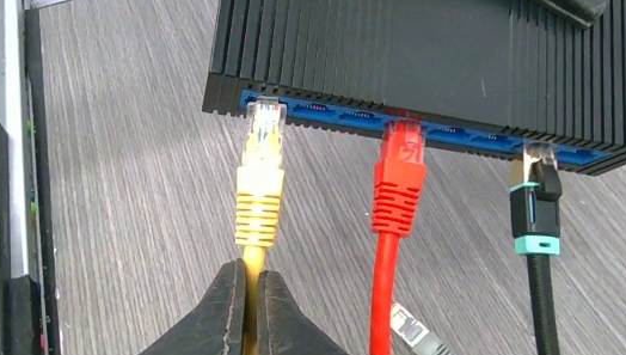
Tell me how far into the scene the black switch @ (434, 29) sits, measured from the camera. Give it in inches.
Somewhere near 6.4 inches.
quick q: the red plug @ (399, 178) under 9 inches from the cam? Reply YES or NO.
YES
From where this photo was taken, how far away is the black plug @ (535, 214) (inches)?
I'd estimate 6.5 inches.
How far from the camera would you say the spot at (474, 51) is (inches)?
Close to 6.4 inches.
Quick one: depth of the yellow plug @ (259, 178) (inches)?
5.6 inches, roughly.
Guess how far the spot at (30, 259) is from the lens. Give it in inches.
The camera is 11.2 inches from the spot at (30, 259).
